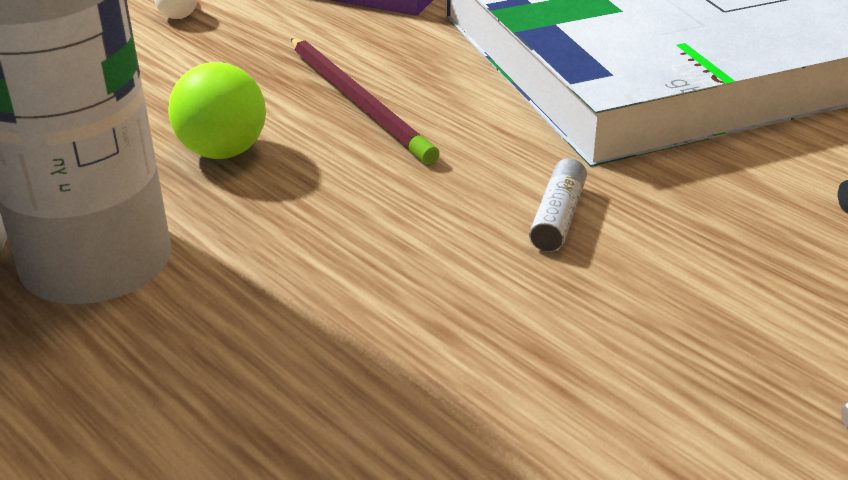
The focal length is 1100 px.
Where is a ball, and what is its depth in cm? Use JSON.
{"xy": [217, 110], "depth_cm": 47.0}
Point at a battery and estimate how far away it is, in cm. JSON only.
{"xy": [558, 205], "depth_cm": 44.1}
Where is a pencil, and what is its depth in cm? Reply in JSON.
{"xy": [368, 103], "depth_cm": 52.3}
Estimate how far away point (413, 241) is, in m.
0.446
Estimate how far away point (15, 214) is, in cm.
39.7
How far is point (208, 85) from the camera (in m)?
0.471
